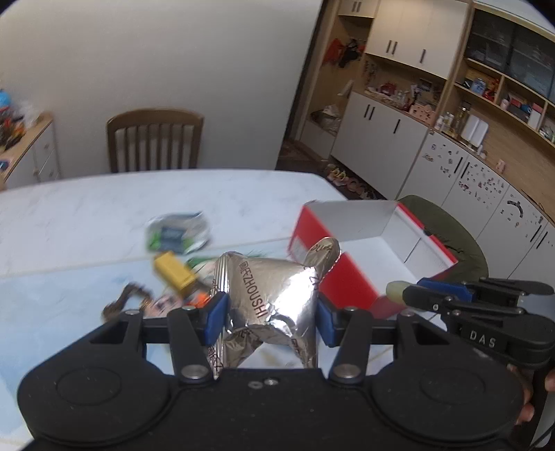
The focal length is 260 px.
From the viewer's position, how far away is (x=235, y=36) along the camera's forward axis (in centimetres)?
95.5

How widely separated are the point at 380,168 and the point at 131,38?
2.222 m

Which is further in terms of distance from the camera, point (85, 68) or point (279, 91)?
point (279, 91)

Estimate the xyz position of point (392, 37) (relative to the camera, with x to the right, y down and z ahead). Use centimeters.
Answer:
(112.7, -188.4, 169.3)

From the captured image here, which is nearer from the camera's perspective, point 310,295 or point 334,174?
point 310,295

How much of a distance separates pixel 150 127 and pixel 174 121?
11.9 cm

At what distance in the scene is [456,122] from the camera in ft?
5.440

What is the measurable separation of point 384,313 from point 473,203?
1773 millimetres

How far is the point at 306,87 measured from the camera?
2.857 metres

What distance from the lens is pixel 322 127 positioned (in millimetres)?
2839

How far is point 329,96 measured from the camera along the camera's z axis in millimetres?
2856

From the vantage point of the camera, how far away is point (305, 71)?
2736 millimetres

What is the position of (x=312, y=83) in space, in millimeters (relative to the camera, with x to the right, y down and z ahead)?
(491, -1883, 2738)

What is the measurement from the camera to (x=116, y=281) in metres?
0.349

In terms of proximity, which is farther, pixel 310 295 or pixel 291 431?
pixel 310 295

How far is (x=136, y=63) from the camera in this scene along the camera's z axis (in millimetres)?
839

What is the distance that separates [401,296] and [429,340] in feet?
0.492

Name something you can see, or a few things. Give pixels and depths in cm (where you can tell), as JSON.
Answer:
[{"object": "puffy silver foil snack bag", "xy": [274, 295], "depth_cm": 13.5}, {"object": "red box", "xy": [350, 257]}, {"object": "green-and-white packet", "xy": [179, 232], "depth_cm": 41.5}, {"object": "yellow box", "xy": [173, 272], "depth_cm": 35.7}]
